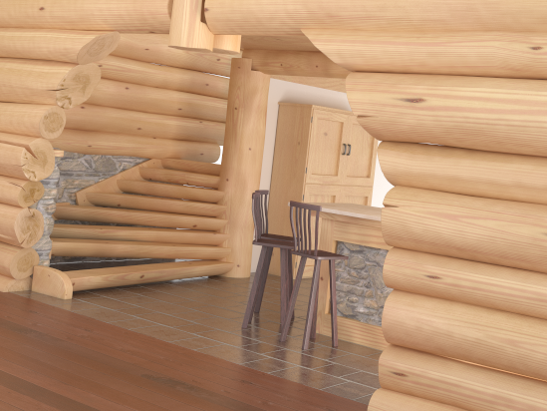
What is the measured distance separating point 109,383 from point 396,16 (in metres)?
3.40

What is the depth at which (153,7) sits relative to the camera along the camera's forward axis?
315 inches

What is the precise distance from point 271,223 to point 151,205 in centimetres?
177

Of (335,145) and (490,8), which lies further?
(335,145)

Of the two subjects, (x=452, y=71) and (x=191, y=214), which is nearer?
(x=452, y=71)

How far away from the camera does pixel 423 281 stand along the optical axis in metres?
6.30

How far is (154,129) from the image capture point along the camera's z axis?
12.2 metres

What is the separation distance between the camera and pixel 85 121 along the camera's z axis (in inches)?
443

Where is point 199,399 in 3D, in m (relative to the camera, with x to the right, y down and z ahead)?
(-0.52, 1.36, 6.32)

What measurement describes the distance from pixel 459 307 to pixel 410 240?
591mm

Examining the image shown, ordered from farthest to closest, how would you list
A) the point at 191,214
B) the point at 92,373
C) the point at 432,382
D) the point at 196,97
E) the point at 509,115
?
1. the point at 196,97
2. the point at 191,214
3. the point at 92,373
4. the point at 432,382
5. the point at 509,115

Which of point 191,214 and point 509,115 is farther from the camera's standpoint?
point 191,214

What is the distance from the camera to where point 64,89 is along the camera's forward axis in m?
9.07

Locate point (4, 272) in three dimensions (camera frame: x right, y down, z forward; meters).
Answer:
(-2.81, 0.70, 9.35)

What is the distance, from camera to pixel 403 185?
6587 millimetres

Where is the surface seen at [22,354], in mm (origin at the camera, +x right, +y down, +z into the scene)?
(-1948, 1151, 6987)

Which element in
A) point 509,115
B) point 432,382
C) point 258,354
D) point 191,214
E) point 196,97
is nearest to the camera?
point 509,115

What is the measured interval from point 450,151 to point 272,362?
2461 mm

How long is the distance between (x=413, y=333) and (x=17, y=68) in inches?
213

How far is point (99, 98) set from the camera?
11.4 meters

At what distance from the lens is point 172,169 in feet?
41.0

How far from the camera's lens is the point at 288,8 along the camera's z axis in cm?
706

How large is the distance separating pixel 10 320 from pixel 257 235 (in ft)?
8.13
